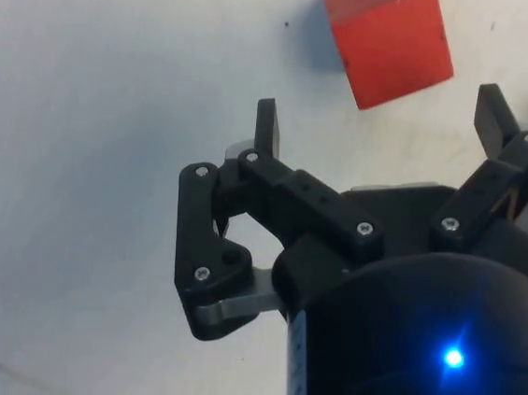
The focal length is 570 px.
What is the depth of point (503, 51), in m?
0.33
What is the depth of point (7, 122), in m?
0.34
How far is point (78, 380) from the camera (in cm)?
47.6
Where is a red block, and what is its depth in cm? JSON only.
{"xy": [390, 31], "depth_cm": 26.8}
